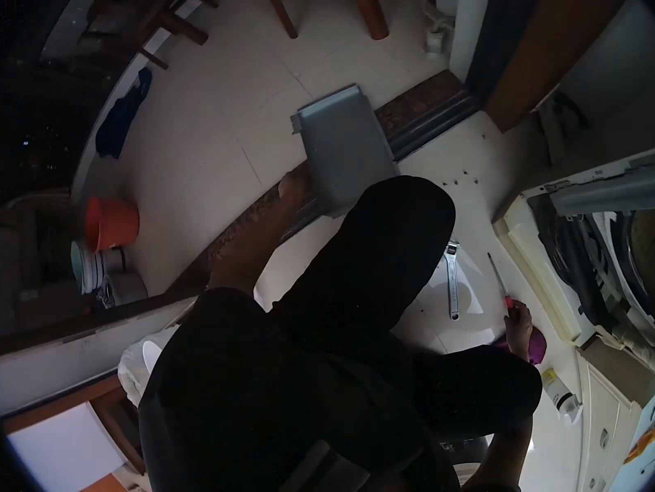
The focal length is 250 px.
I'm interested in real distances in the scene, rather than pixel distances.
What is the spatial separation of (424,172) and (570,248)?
1.391 ft

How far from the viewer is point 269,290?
709 millimetres

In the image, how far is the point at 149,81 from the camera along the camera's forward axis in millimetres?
974

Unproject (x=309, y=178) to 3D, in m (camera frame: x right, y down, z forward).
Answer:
(-0.052, -0.193, 0.706)

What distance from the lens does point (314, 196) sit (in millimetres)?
696

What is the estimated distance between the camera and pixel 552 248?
0.42m

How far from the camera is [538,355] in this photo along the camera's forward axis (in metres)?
0.50

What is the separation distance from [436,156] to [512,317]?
1.520ft

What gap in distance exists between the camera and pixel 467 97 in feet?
1.76

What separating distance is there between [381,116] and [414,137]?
0.12 m

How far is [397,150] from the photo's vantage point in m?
0.61

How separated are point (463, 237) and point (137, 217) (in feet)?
4.77

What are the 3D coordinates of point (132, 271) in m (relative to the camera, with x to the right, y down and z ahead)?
(-1.017, 0.135, 1.016)

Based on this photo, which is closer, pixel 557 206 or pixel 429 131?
pixel 557 206

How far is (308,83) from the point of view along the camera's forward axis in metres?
0.69

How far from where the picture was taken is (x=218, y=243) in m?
0.81

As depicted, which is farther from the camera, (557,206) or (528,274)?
(528,274)

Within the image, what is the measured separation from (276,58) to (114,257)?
1173 mm

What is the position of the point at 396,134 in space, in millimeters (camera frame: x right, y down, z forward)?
(183, -300, 611)

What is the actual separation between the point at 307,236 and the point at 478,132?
1.815 ft
